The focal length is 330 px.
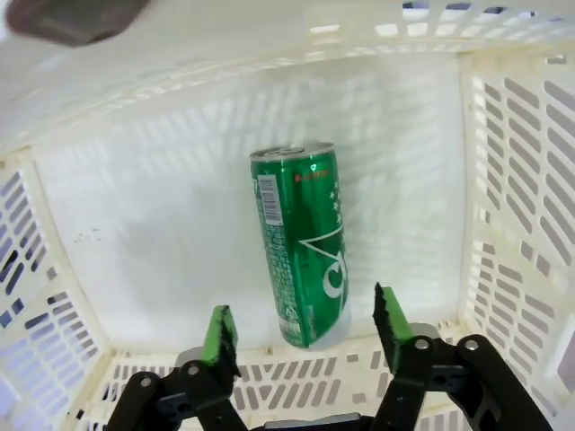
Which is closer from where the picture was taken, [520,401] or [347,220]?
[520,401]

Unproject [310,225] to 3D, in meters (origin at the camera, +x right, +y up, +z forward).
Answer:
(0.011, -0.003, 0.169)

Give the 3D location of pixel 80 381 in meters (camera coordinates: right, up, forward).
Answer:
(-0.204, -0.157, 0.244)

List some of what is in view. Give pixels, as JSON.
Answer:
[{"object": "green can", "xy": [305, 247]}]

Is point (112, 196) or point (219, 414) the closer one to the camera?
point (219, 414)

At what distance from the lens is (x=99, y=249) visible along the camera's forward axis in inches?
10.13

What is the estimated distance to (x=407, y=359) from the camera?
10.2 centimetres

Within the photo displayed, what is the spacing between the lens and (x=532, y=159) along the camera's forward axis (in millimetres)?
138

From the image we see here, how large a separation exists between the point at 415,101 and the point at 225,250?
0.590ft

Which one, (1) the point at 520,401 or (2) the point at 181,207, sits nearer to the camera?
(1) the point at 520,401

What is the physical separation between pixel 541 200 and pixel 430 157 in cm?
9.3

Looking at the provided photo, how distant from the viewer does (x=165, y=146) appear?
222mm

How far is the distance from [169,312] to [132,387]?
19.1 cm

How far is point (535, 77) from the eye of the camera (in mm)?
117

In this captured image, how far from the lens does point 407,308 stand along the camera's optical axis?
0.266 m

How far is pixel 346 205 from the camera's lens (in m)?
0.233

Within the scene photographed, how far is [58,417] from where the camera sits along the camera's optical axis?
0.197 meters

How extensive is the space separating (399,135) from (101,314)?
32.0cm
